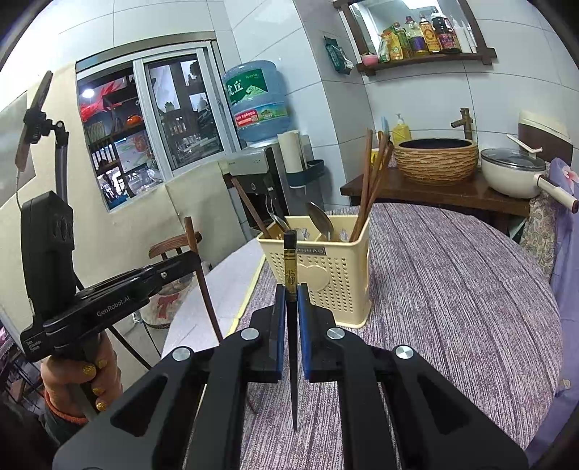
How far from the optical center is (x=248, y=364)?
65 millimetres

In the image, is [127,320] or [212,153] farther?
[212,153]

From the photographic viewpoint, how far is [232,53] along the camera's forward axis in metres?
0.937

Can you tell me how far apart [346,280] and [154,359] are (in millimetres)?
1095

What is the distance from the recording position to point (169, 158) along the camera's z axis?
901mm

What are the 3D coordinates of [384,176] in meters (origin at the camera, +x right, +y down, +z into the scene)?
(0.419, -0.255, 0.910)

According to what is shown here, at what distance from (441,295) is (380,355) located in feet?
1.018

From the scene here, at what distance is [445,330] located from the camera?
234 millimetres

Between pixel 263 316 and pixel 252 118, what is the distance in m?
0.928

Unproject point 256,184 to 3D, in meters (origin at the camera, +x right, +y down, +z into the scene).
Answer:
(-0.150, -0.221, 0.969)

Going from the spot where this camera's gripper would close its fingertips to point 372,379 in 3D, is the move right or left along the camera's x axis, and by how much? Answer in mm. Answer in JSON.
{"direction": "right", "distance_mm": 24}

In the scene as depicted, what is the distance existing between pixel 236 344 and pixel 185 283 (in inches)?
30.37

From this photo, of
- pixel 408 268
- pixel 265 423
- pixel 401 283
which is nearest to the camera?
pixel 265 423

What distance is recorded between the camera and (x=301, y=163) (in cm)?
85.0

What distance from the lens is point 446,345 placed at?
0.214 m

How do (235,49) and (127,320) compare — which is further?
(235,49)

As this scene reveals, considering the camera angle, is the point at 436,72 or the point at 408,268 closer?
the point at 408,268

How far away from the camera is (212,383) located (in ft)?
0.172

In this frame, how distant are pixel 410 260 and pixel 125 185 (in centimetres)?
118.8

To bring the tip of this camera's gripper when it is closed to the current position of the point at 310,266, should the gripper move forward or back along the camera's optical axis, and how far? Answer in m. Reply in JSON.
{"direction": "forward", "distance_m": 0.144}

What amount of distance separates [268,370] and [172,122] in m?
1.190

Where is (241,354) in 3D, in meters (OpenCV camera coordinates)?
(-0.016, 0.041, 0.067)

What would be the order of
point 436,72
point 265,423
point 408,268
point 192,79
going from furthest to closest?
point 192,79 → point 436,72 → point 408,268 → point 265,423

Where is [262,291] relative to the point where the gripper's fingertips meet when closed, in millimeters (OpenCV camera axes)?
(-57, 79, 307)

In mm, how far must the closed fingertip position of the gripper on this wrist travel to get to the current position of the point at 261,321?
43

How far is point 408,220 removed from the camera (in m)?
0.525

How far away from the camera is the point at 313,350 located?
0.071 m
